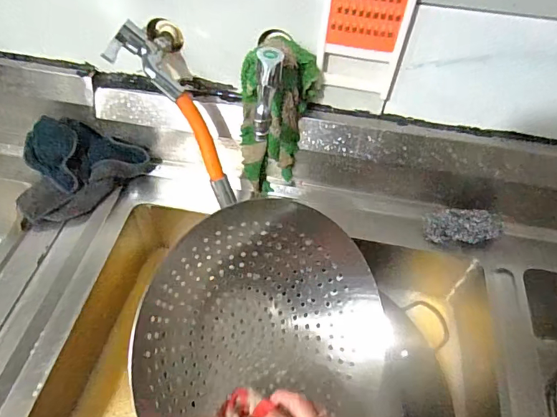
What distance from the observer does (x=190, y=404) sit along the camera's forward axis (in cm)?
44.5

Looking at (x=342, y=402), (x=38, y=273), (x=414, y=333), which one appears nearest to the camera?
(x=342, y=402)

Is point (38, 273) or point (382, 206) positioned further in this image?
point (382, 206)

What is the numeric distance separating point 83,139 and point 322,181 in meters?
0.376

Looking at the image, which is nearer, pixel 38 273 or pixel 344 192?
pixel 38 273

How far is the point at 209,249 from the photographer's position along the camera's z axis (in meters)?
0.464

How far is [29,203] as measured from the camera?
0.626 meters

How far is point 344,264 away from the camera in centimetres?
53.8

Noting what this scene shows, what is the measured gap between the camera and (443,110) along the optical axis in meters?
0.587

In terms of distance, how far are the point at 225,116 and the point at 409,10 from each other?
11.19 inches

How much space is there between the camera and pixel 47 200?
631 mm

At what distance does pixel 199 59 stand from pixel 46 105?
11.30 inches

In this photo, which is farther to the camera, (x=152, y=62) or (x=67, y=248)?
(x=67, y=248)

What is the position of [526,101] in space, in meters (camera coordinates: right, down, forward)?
(0.326, -0.141, 0.564)

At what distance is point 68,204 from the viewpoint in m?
0.635

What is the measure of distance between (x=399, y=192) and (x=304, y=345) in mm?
261

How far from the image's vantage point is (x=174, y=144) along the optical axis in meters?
0.709

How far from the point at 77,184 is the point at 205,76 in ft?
0.830

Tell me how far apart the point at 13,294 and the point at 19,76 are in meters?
0.350

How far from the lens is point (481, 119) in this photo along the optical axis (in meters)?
0.582

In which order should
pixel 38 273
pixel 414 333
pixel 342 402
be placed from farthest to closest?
pixel 414 333 > pixel 38 273 > pixel 342 402

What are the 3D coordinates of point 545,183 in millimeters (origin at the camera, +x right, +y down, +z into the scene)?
(374, -34, 600)

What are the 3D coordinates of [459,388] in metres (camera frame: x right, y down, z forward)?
(0.253, 0.252, 0.600)
